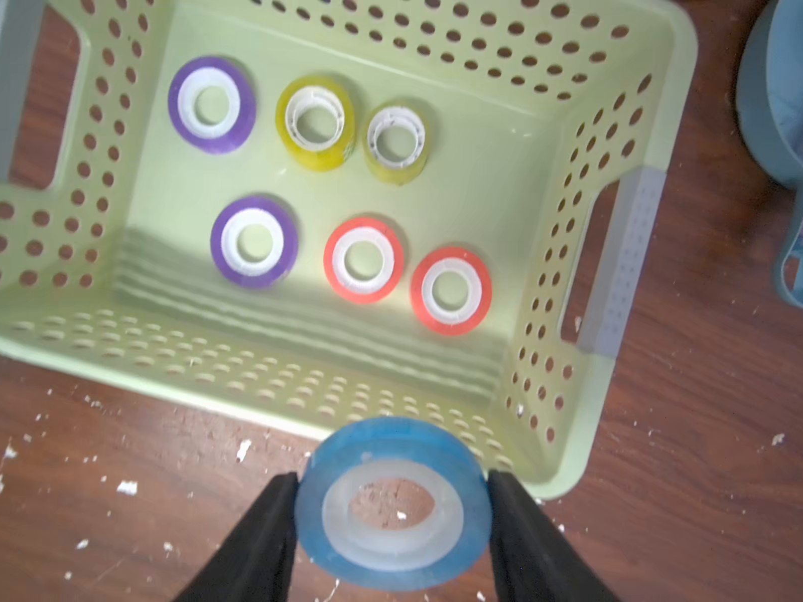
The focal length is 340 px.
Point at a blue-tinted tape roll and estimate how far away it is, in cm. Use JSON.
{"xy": [418, 557], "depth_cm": 9.2}
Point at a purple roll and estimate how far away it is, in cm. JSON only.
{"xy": [208, 71], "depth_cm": 21.9}
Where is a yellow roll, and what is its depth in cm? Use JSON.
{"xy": [314, 91], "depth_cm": 21.6}
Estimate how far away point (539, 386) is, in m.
0.181
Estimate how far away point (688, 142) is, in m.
0.243
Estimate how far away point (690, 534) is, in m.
0.246
